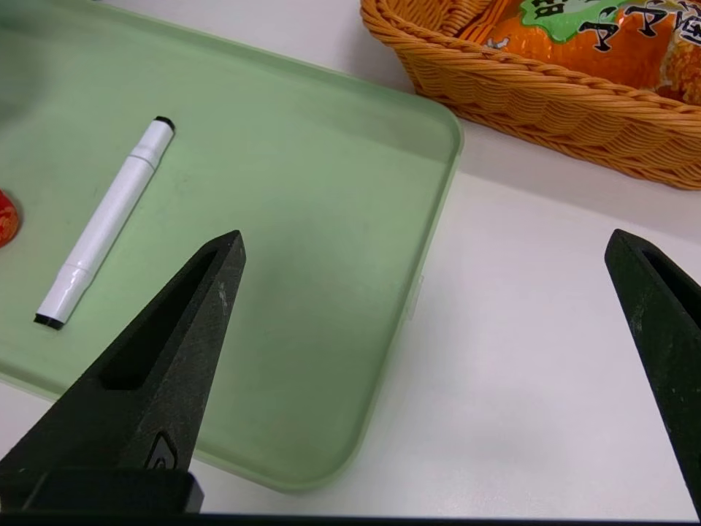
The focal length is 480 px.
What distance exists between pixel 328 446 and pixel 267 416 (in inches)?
1.47

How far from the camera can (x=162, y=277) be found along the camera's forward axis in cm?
29.8

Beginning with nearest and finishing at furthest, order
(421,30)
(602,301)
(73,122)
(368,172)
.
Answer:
(421,30) → (602,301) → (368,172) → (73,122)

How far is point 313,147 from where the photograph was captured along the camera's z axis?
0.34 metres

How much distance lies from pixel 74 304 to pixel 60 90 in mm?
175

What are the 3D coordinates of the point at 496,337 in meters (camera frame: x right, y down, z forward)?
(0.088, 0.045, 0.279)

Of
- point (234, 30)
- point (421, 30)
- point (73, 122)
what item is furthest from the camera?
point (234, 30)

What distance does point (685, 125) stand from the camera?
238mm

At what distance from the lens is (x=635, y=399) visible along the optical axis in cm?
26.1

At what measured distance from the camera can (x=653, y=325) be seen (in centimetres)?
9.1

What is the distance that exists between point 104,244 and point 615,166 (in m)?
0.34

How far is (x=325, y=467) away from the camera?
0.25m

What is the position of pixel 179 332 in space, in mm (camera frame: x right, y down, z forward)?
(-29, 12, 84)

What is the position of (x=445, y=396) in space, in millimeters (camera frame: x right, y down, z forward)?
(54, 76, 266)

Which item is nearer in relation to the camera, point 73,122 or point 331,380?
point 331,380

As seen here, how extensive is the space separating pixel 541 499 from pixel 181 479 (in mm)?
242

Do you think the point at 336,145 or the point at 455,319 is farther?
the point at 336,145

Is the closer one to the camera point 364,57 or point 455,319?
point 455,319

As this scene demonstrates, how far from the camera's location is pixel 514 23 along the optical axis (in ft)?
1.02

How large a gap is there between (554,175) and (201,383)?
30.3 centimetres

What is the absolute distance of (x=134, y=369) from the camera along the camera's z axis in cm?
8.0

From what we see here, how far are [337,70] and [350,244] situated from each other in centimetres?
15.0

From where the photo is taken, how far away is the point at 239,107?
0.35 metres
